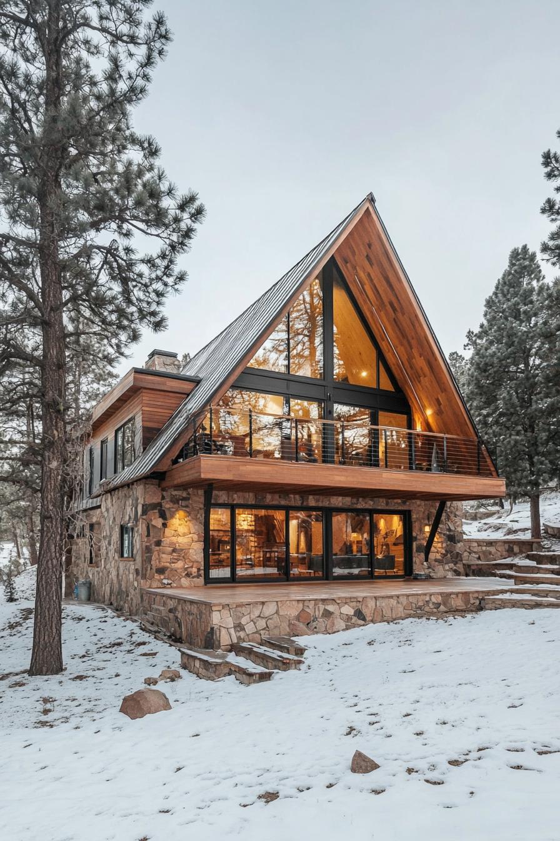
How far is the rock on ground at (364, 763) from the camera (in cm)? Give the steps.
Edge pixels: (350, 766), (379, 766)
Actual span ≈ 20.5 cm
Span in the image = 379 - 350 = 29 px
Focal length ≈ 590 px
Distance = focal length * actual span / span in the image = 590 * 20.5 / 29 = 417.1 cm
